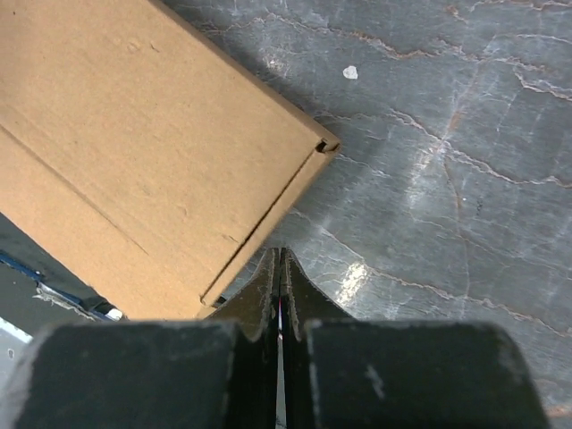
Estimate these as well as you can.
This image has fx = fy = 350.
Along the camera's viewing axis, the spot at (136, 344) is 1.3 in out.
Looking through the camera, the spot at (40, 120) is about 6.1 in away.
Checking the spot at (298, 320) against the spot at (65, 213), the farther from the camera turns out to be the spot at (65, 213).
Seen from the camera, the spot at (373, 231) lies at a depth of 7.3 in.
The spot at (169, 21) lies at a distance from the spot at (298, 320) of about 4.9 in.
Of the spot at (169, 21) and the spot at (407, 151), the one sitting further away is the spot at (407, 151).
